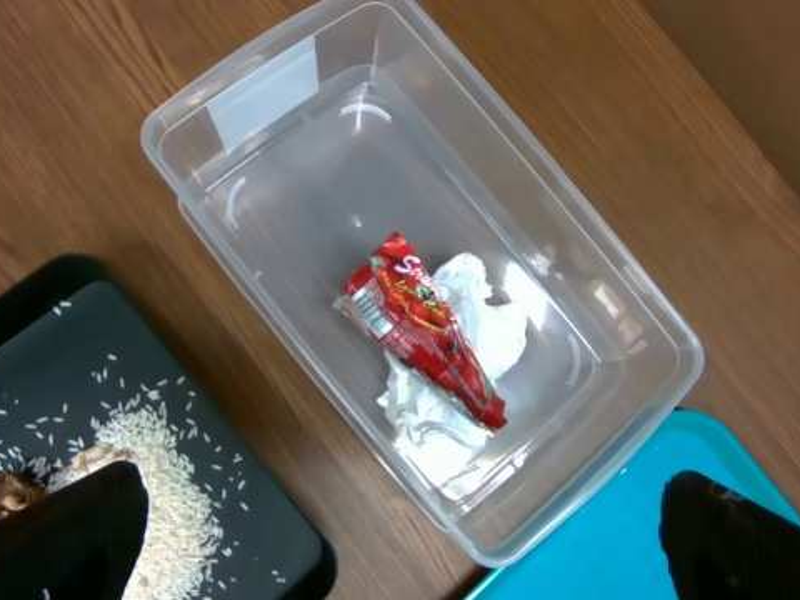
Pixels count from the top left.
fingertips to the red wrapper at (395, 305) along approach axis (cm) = 23.1
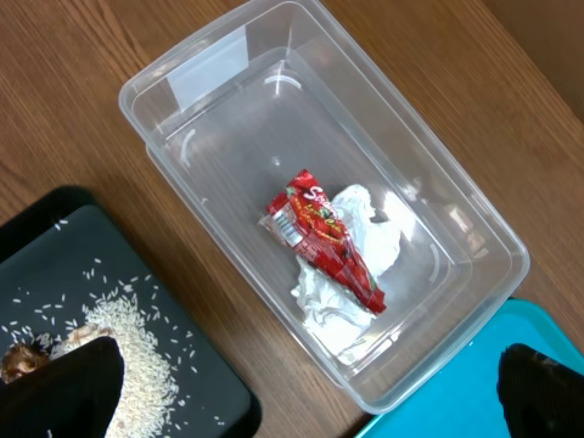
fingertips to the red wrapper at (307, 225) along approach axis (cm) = 22.9
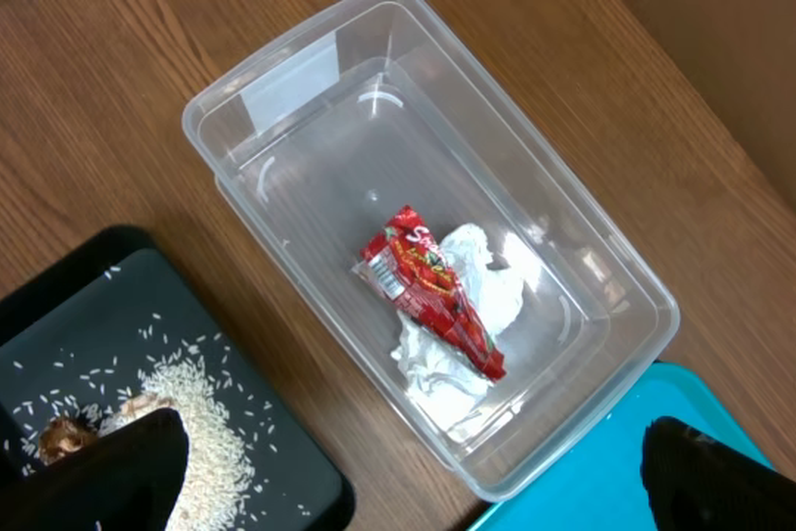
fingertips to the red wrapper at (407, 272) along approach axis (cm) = 23.0
